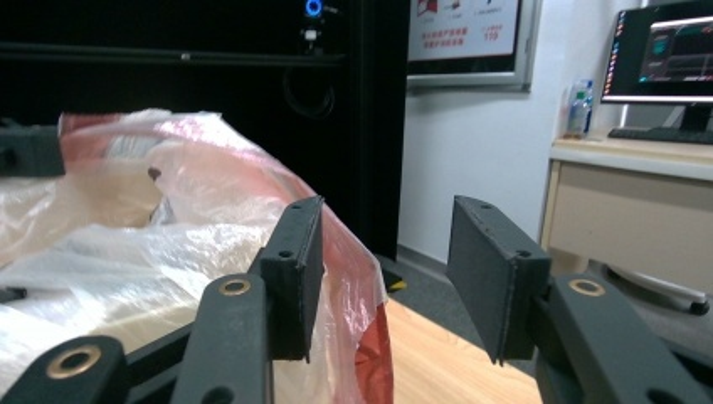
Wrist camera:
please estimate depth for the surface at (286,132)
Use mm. 1511
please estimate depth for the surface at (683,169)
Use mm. 1051
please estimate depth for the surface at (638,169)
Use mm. 1129
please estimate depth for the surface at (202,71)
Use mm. 1230
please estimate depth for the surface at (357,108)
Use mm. 1524
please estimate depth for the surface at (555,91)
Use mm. 1263
